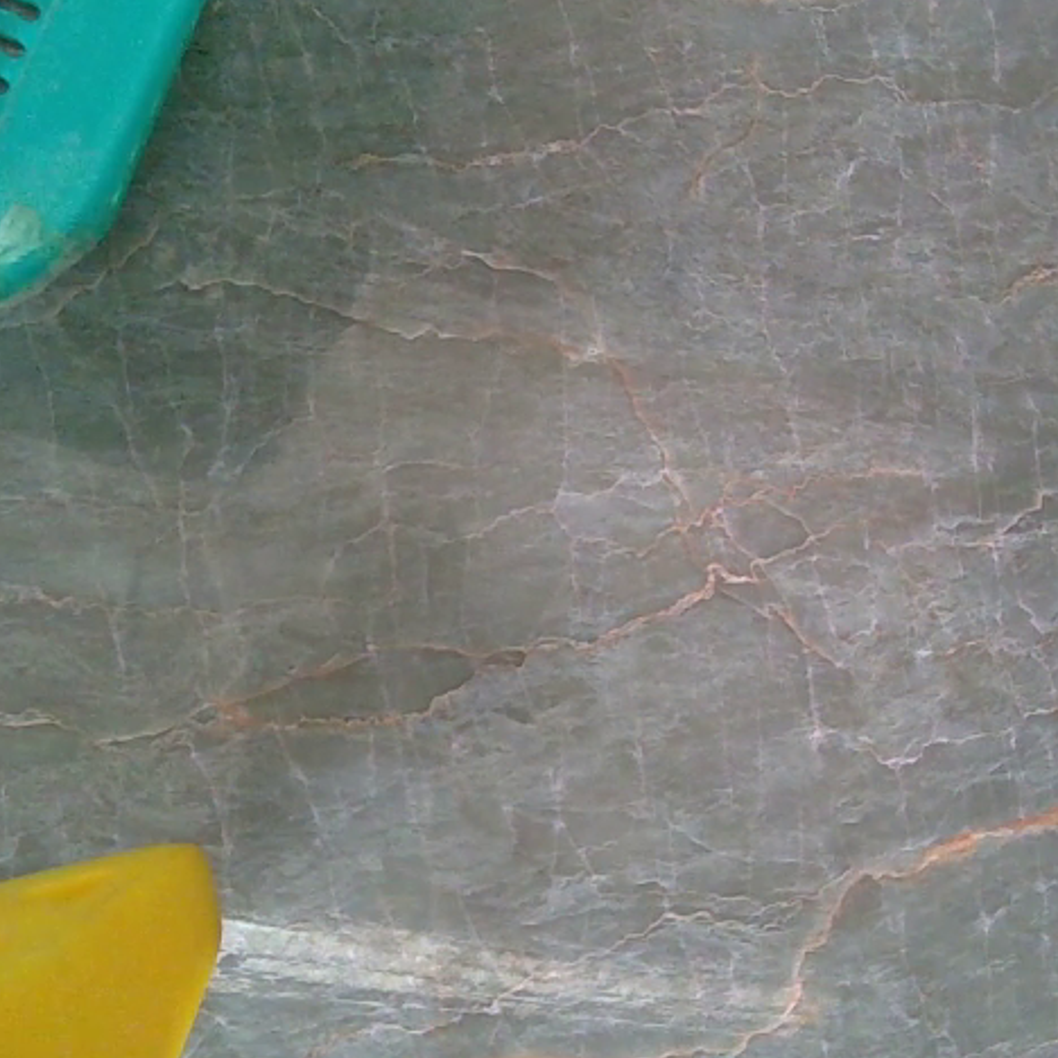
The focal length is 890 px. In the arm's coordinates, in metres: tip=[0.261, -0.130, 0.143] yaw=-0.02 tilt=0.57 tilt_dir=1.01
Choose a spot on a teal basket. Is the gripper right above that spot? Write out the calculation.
Teal basket: at (46, 100)
Spot straight below the gripper: (491, 693)
Offset right in the picture ≈ -0.090 m
Offset up in the picture ≈ 0.124 m
Picture right, in the arm's axes = (cos(yaw), sin(yaw)) = (cos(-0.02), sin(-0.02)) = (1.000, -0.020)
Picture up, in the arm's axes = (-sin(yaw), cos(yaw)) = (0.020, 1.000)
Move = offset right × picture right + offset up × picture up = -0.090 × (1.000, -0.020) + 0.124 × (0.020, 1.000) = (-0.088, 0.126) m
New position = tip + move = (0.261, -0.130) + (-0.088, 0.126) = (0.173, -0.004) m
Length of the move = √((-0.088)² + 0.126²) = 0.154 m
Lined up (within 0.02 m)? 0.154 ≥ 0.02, so no
